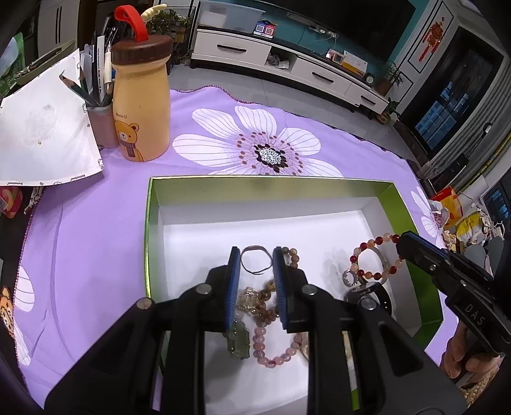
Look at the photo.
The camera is seven inches above the table.
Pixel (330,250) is zero inches above the table.
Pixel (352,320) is four inches above the table.
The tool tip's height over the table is two inches.
